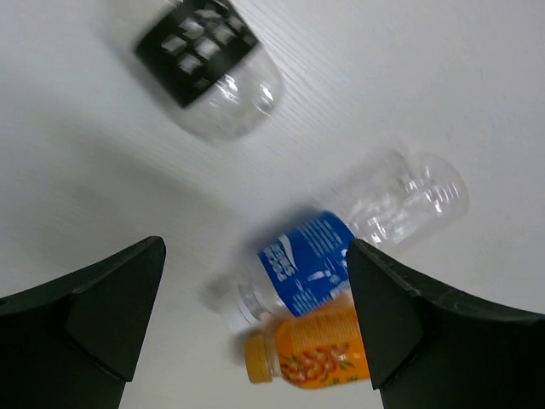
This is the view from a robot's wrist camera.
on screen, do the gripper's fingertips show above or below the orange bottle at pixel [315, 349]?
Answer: Above.
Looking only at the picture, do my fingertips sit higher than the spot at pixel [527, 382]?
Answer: Yes.
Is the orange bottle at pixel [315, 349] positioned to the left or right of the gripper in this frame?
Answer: Right.
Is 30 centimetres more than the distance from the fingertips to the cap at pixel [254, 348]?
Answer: Yes.
